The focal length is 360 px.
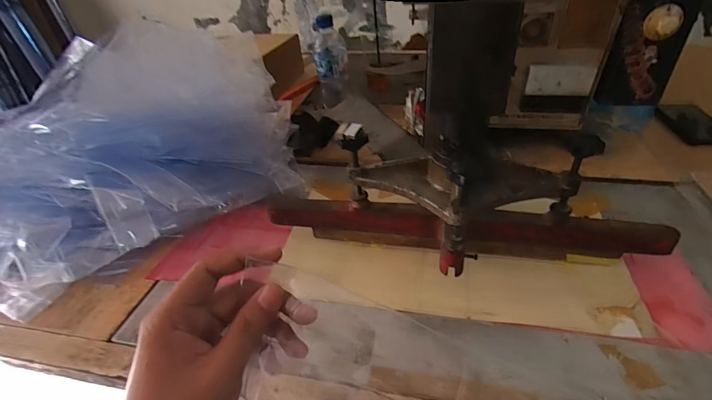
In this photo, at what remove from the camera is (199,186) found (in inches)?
21.06

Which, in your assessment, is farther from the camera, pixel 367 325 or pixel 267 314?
pixel 367 325

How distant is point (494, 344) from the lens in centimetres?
38.2

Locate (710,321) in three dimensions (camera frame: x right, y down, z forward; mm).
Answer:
(385, 132, 379)

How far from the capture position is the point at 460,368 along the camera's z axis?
36.1 cm

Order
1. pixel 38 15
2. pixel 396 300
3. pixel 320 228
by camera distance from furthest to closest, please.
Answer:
1. pixel 38 15
2. pixel 320 228
3. pixel 396 300

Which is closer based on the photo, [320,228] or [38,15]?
[320,228]

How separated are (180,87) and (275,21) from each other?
1.40 meters

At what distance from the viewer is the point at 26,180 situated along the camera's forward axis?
561 mm

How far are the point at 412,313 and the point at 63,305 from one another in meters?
0.45

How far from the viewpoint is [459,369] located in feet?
1.18

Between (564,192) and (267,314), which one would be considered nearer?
(267,314)

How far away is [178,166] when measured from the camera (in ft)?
1.87

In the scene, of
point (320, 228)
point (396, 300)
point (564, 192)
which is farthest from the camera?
point (320, 228)

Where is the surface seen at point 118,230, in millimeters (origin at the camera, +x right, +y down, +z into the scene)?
(-312, 41, 485)

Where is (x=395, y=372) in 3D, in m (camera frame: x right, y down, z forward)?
(0.041, 0.179, 0.369)

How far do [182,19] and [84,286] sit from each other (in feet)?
6.28

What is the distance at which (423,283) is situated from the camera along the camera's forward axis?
1.491ft

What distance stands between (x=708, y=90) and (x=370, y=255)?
0.79 m

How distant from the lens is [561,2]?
500 millimetres

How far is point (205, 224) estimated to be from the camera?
0.56 m

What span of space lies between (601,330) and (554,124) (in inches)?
14.62

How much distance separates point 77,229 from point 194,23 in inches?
71.11
